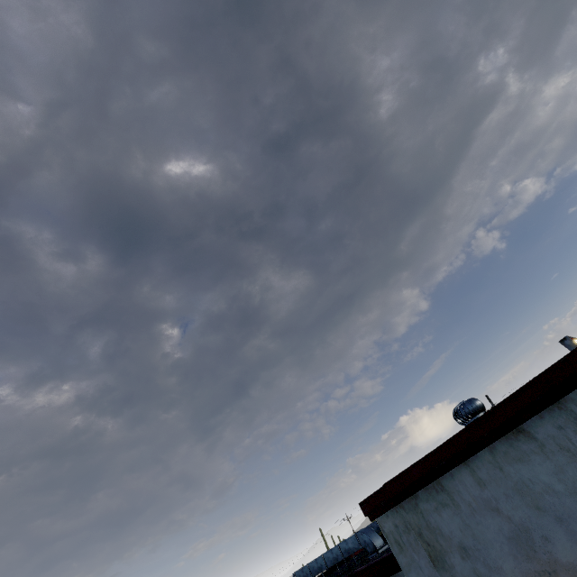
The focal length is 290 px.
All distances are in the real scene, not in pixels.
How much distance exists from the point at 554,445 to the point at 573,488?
0.36 metres

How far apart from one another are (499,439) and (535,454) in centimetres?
32

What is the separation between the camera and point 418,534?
12.3ft

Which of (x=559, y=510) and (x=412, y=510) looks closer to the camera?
(x=559, y=510)

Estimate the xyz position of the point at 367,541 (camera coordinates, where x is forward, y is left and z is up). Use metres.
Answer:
(9.14, -2.50, -8.01)

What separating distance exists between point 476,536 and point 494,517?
0.34 meters

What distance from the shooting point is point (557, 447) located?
2879mm

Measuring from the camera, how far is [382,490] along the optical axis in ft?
13.5

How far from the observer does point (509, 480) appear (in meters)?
3.12

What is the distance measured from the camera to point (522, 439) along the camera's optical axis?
3.09 m

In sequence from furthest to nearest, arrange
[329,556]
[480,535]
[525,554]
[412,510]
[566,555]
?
[329,556] → [412,510] → [480,535] → [525,554] → [566,555]

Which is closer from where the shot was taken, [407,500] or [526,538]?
[526,538]

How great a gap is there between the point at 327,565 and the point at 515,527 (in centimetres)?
1018

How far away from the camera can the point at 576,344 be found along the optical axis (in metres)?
14.5

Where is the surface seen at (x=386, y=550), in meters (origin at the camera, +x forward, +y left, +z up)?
(8.38, -2.84, -7.60)

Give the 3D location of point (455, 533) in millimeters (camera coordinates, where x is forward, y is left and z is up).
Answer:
(3438, -1993, -2917)

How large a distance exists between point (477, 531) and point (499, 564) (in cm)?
30

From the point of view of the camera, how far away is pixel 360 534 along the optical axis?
937cm

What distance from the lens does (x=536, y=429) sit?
301 cm

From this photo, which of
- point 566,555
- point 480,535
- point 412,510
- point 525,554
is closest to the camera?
point 566,555

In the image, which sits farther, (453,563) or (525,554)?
(453,563)

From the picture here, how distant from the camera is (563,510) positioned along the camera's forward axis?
2.79 meters

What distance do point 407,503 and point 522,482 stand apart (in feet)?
4.86
